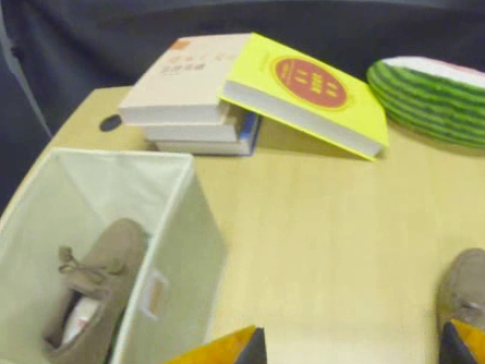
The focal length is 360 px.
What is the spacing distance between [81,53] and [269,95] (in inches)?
24.49

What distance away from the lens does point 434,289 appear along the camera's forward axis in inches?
13.67

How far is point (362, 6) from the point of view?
2.077 feet

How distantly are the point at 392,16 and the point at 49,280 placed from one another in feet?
2.622

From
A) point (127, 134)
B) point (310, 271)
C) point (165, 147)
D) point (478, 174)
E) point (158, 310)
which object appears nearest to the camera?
point (158, 310)

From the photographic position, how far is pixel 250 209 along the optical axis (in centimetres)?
48.9

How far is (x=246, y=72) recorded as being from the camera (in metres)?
0.493

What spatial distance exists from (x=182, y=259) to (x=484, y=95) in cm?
49.1

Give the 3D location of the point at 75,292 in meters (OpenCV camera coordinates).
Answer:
(-0.206, 0.138, 0.368)

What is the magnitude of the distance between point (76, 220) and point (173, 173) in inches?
7.25

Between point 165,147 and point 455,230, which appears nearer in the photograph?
point 455,230

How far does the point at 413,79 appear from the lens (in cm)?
49.4

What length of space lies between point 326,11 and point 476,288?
657 mm

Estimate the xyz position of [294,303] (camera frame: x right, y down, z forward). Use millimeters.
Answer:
(52, 153, 370)

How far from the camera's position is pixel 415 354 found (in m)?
0.292

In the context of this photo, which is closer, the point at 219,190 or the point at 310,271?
the point at 310,271

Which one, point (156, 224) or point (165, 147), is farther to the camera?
point (165, 147)

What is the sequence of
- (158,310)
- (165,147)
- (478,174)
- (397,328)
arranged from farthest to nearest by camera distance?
(165,147)
(478,174)
(397,328)
(158,310)

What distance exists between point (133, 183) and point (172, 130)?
0.188 metres

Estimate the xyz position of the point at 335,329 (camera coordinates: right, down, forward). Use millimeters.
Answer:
(89, 178, 336)

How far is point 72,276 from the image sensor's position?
355mm

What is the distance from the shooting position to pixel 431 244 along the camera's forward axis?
0.396m

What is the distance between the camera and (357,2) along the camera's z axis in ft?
2.062
